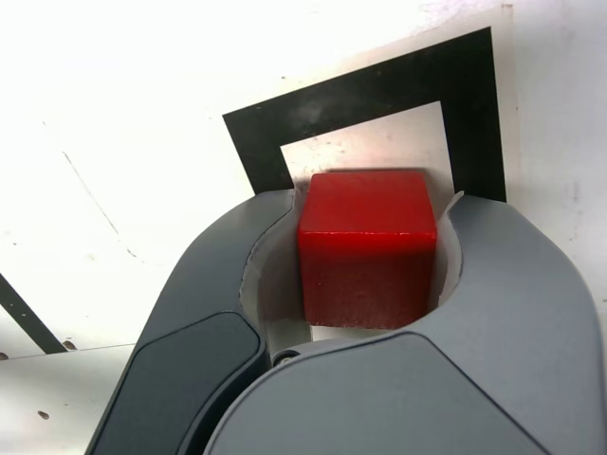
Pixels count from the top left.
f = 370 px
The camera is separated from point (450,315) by 6.6 cm.
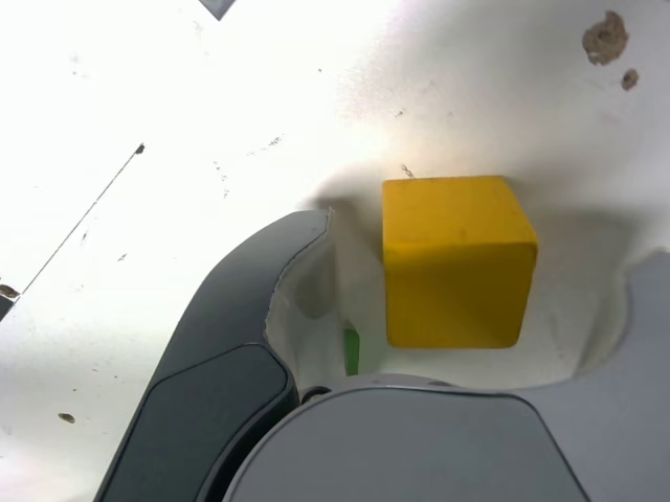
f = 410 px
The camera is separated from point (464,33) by 11.3 cm.
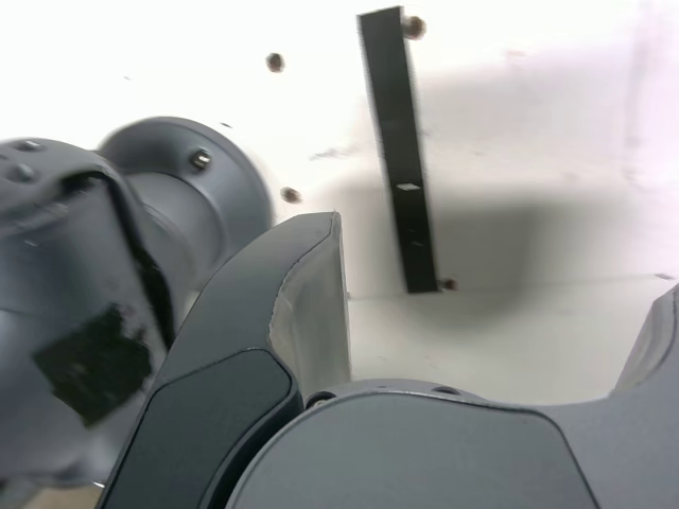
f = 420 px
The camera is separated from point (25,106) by 22.2 cm.
